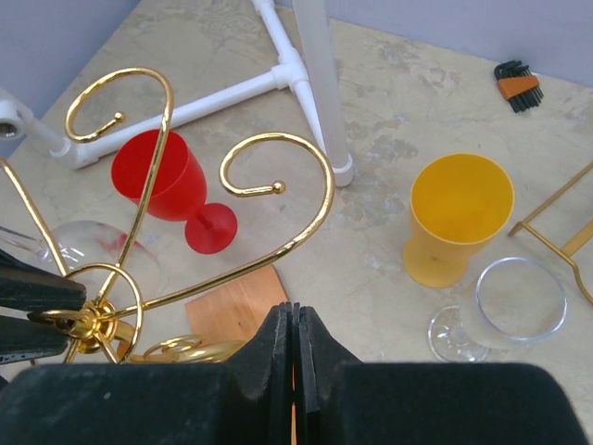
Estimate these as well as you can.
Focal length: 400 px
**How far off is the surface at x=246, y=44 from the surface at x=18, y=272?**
60.1 centimeters

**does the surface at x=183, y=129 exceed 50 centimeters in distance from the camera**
Yes

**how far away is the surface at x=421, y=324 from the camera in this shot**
45.3 centimeters

